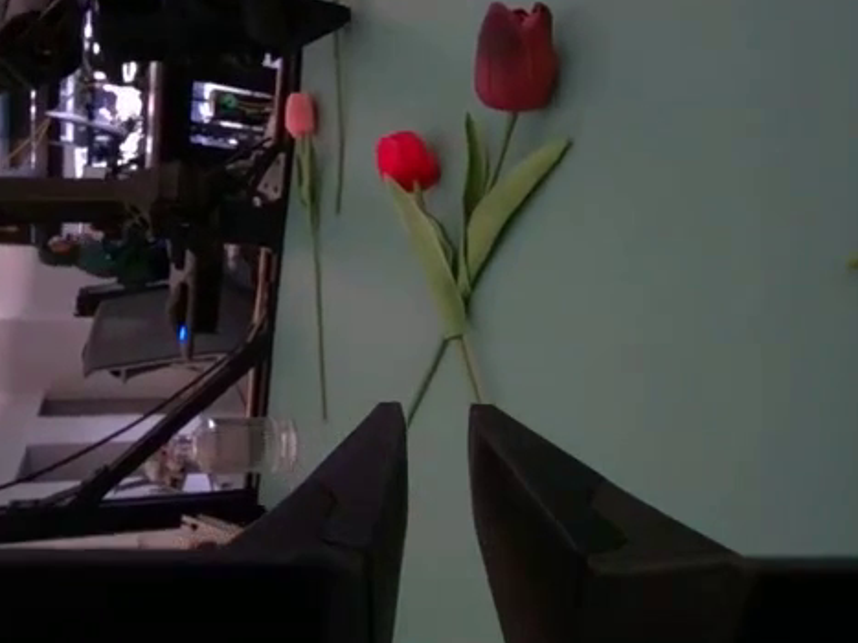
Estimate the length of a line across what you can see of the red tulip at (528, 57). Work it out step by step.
Physical size ≈ 3.5 cm
Endpoints: (477, 55), (558, 59)
Size in pixels = √((558 - 477)² + (59 - 55)²) = 81 px
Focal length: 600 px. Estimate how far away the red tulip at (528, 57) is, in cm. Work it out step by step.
Distance from the camera = focal length × physical size / size in pixels = 600 × 3.5 / 81 = 25.9 cm
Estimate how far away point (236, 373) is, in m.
0.723
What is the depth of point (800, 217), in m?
0.168
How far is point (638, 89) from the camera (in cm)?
22.3
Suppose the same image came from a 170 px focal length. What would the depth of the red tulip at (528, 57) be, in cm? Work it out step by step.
Distance from the camera = focal length × physical size / size in pixels = 170 × 3.5 / 81 = 7.3 cm
